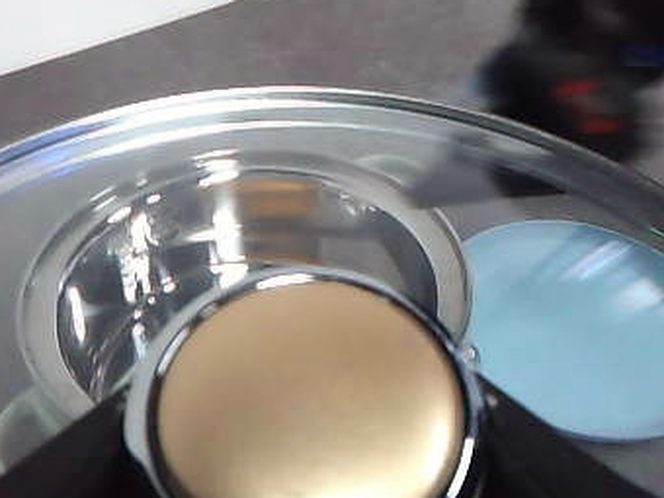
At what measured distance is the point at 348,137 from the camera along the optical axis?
19.6cm

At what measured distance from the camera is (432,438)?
0.10m

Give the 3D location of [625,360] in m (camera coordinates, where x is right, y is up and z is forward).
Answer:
(0.179, -0.068, 0.552)

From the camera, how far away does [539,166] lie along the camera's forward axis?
194 millimetres

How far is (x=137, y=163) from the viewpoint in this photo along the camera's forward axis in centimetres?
18.5

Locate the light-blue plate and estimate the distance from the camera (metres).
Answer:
(604, 342), 0.553 metres

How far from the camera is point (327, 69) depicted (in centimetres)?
83.9

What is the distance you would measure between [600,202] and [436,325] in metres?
0.10

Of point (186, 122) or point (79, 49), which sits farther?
point (79, 49)

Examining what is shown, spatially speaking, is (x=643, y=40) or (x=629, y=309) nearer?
(x=643, y=40)

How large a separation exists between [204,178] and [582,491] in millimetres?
113

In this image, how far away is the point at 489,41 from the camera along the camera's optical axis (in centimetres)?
86.7

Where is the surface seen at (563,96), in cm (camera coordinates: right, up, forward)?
(10.6, 7.0, 40.9)

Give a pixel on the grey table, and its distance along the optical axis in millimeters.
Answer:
[59,86], 824 millimeters

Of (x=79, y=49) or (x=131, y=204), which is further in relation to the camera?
(x=79, y=49)

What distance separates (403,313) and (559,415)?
540 millimetres

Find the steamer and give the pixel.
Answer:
(125, 291)

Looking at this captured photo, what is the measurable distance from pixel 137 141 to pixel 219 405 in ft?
0.34

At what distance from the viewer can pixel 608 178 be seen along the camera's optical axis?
0.626 ft

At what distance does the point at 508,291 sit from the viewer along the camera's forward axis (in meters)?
0.54
